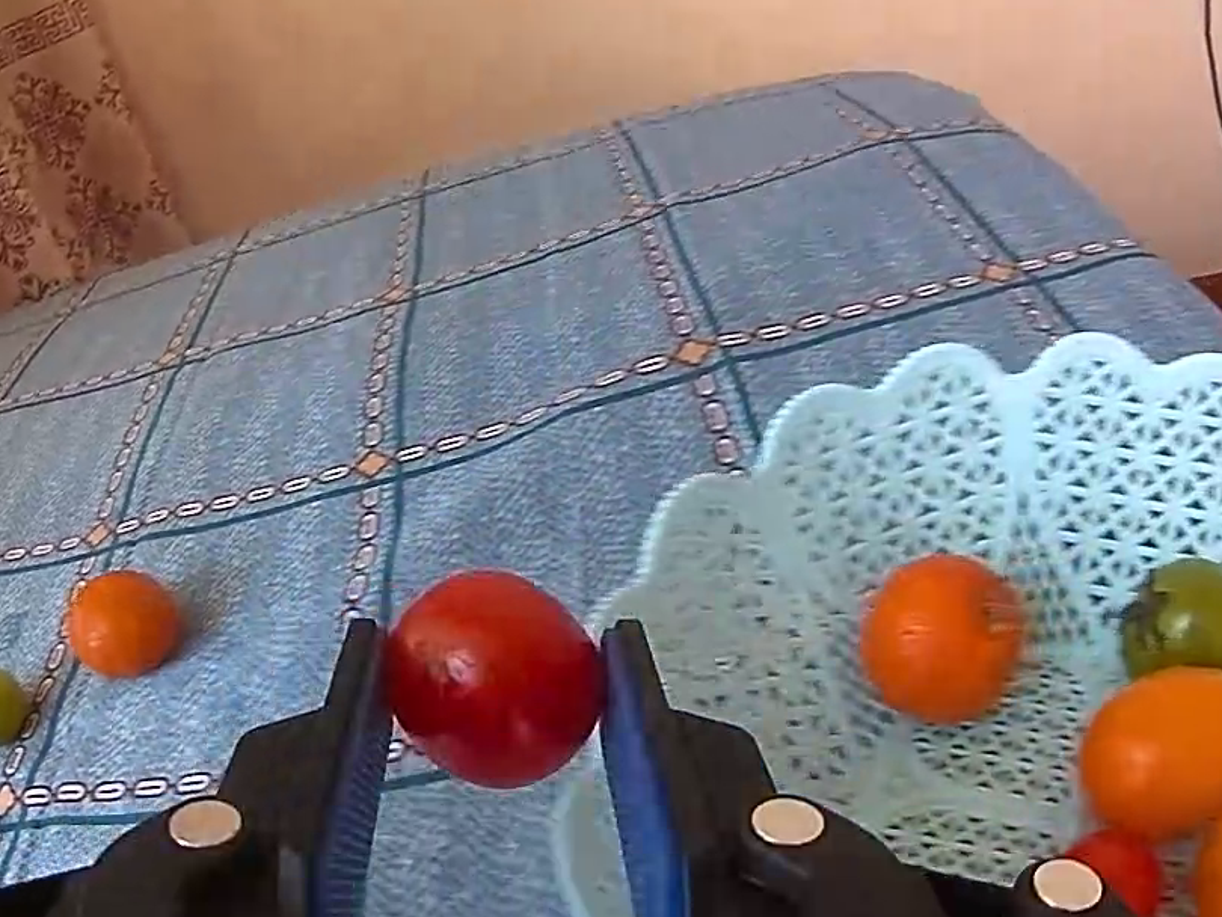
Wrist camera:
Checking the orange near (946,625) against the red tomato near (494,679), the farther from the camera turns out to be the orange.
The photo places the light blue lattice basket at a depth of 204 mm.
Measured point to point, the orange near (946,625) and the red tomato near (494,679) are 118 mm apart.
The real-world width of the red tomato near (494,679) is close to 29 mm.
